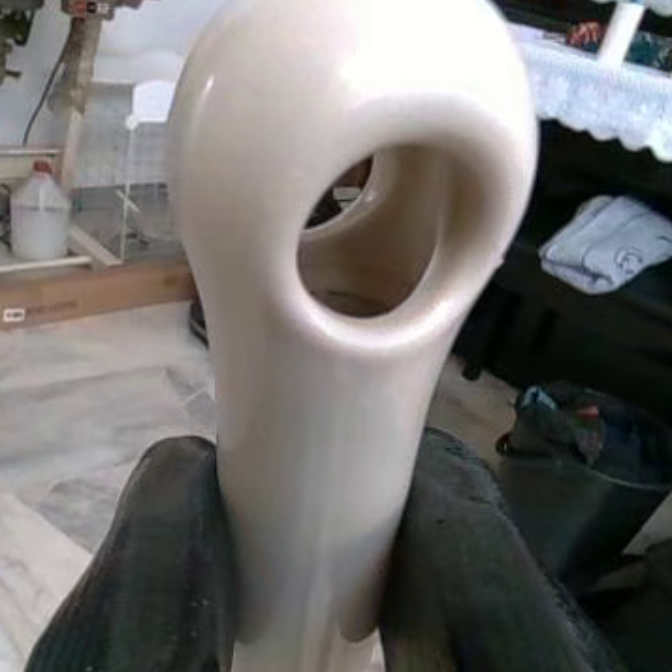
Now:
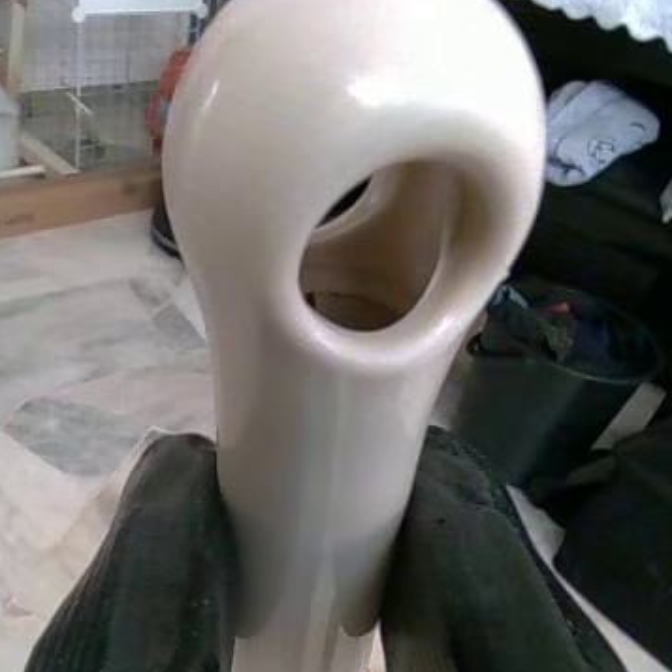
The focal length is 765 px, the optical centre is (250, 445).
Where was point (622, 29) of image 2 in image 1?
[646, 150]
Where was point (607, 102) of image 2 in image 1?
[633, 216]
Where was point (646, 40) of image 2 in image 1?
[670, 161]
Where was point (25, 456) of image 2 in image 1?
[55, 536]
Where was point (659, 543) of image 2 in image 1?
out of view
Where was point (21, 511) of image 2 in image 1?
[48, 591]
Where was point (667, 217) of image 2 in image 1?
out of view
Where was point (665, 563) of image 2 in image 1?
out of view
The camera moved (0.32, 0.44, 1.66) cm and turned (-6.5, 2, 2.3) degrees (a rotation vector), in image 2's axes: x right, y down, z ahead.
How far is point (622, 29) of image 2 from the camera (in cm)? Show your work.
In image 1: (646, 150)
Lens distortion: small
With the camera's turn undone = (646, 150) rotated by (6.5, -2, -2.3) degrees = (618, 36)
Disparity in y = 36 - 29 = 7 px, too small to triangulate
Depth by eye ≈ 124.4 cm
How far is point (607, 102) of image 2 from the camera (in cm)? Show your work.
In image 1: (633, 216)
Lens distortion: small
With the camera's turn undone = (633, 216) rotated by (6.5, -2, -2.3) degrees = (604, 107)
Disparity in y = 107 - 102 = 5 px, too small to triangulate
Depth by eye ≈ 129.4 cm
